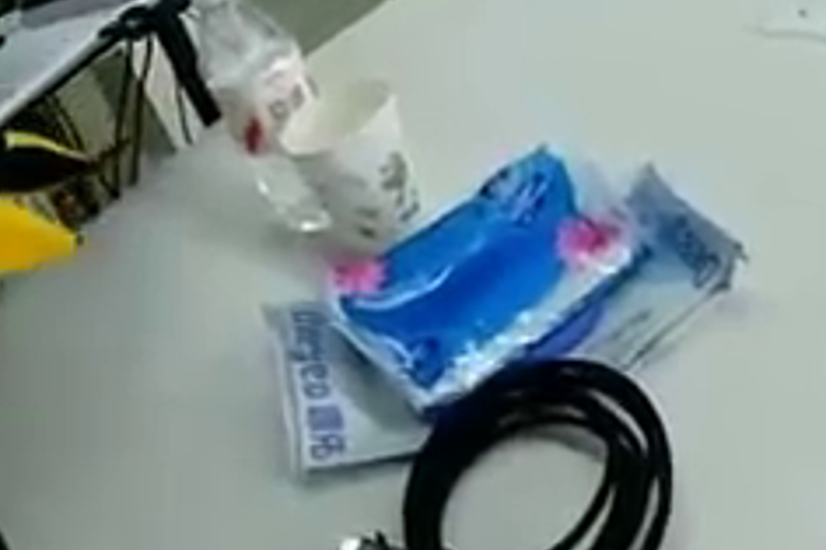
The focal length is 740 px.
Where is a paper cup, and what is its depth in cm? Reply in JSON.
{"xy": [365, 169], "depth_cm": 37.9}
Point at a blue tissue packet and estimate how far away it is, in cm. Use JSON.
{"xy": [523, 257], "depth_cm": 33.7}
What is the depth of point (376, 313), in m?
0.31
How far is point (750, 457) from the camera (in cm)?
25.2
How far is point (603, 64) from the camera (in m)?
0.52
